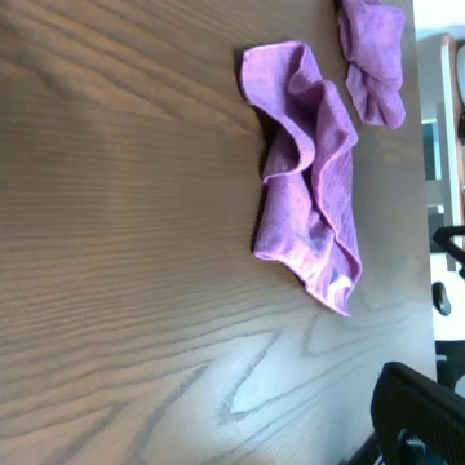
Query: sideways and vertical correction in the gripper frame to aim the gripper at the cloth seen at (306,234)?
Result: right: 5.0 inches and down: 4.2 inches
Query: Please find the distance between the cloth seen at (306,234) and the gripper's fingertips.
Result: about 13.3 inches
